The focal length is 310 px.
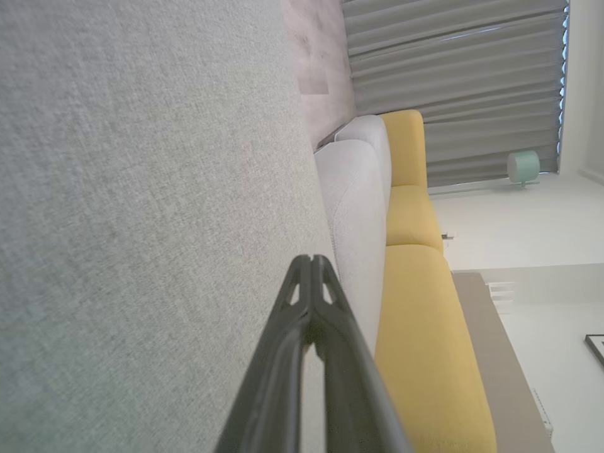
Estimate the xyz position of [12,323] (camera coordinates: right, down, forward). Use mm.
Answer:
(-89, 30, 91)

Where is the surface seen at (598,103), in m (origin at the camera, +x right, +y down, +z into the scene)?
(2.794, -1.169, 2.772)

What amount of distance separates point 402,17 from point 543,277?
9.005ft

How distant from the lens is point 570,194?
8.707ft

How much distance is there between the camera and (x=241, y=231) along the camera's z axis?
0.200 metres

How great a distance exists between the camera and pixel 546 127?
120.91 inches

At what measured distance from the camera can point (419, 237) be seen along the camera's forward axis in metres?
1.755

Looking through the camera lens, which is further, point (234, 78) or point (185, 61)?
point (234, 78)

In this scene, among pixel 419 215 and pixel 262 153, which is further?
pixel 419 215

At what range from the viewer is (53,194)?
0.104 meters

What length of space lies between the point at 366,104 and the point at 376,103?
109mm

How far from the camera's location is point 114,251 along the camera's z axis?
0.122 metres

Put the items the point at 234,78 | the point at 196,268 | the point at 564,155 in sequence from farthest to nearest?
the point at 564,155, the point at 234,78, the point at 196,268

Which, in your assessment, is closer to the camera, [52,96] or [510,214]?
[52,96]

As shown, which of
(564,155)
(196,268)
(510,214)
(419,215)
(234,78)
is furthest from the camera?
(564,155)

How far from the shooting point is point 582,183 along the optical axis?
2.856 metres

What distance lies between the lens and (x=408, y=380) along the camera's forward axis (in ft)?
2.894

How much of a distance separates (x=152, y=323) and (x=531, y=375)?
5.984ft

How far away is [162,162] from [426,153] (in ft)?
12.262

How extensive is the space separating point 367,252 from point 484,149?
3.199m

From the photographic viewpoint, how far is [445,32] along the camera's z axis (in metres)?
3.010

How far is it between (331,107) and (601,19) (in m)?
2.642

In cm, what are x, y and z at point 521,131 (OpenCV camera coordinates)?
(229.2, -99.8, 314.8)
